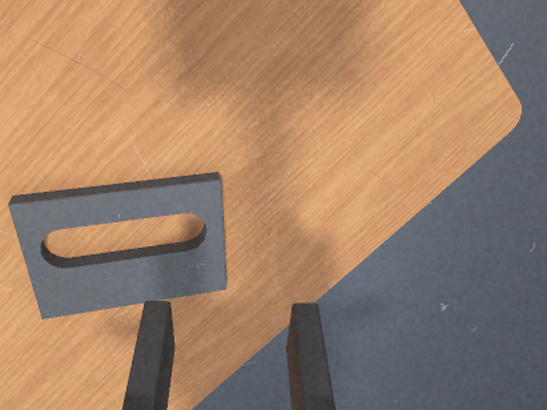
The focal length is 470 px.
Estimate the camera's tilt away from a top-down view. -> 33 deg
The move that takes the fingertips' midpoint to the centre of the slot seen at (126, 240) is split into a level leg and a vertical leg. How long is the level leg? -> 3.6 centimeters
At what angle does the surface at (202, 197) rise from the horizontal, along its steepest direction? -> 0 deg
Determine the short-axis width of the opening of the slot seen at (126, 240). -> 2.0 centimeters
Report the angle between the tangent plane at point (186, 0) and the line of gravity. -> 90 deg
